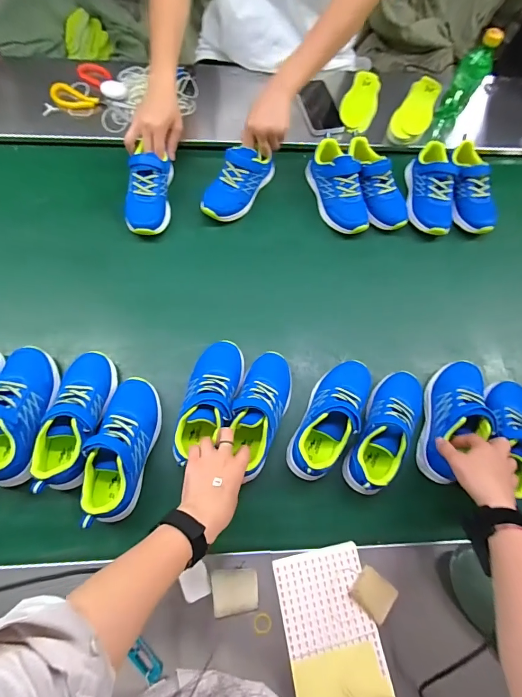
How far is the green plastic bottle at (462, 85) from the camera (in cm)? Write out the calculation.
Edge pixels: (501, 29), (430, 137)
Real size across the line of sight ≈ 28.1 cm
Size in the image = √((501 - 430)² + (137 - 29)²) = 129 px
Focal length ≈ 360 px
Distance from the camera = focal length · real size / size in the image = 360 · 28.1 / 129 = 78.4 cm
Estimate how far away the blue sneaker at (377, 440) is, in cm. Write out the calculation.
Edge pixels: (408, 372), (359, 493)
Real size across the line of sight ≈ 20.3 cm
Size in the image = √((408 - 359)² + (493 - 372)²) = 131 px
Distance from the camera = focal length · real size / size in the image = 360 · 20.3 / 131 = 55.8 cm
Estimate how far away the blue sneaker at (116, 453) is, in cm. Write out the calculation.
Edge pixels: (134, 377), (85, 528)
Real size across the line of sight ≈ 23.2 cm
Size in the image = √((134 - 85)² + (528 - 377)²) = 159 px
Distance from the camera = focal length · real size / size in the image = 360 · 23.2 / 159 = 52.5 cm
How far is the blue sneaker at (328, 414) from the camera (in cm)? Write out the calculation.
Edge pixels: (358, 361), (304, 480)
Real size across the line of sight ≈ 20.2 cm
Size in the image = √((358 - 304)² + (480 - 361)²) = 131 px
Distance from the camera = focal length · real size / size in the image = 360 · 20.2 / 131 = 55.5 cm
